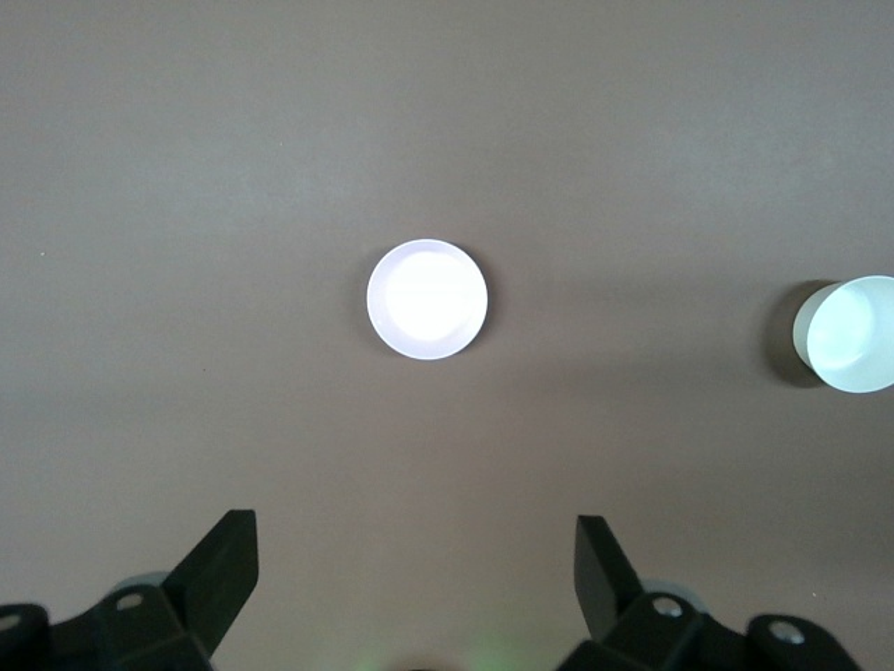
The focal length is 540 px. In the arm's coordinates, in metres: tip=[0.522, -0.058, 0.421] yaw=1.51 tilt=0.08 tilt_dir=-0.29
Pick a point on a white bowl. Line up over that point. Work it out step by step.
White bowl: pixel (426, 292)
Spot straight below the gripper: (448, 336)
Offset right in the image: about -0.023 m
Offset up in the image: about 0.046 m
Image right, in the arm's axes = (cos(yaw), sin(yaw)) = (cos(1.51), sin(1.51)) = (0.061, 0.998)
Image up, in the arm's axes = (-sin(yaw), cos(yaw)) = (-0.998, 0.061)
Move = offset right * image right + offset up * image up = -0.023 * (0.061, 0.998) + 0.046 * (-0.998, 0.061) = (-0.047, -0.020) m
New position = tip + move = (0.522, -0.058) + (-0.047, -0.020) = (0.475, -0.078) m
Length of the move = sqrt((-0.047)^2 + (-0.020)^2) = 0.051 m
Lined up already (within 0.02 m)? 0.051 >= 0.02, so no
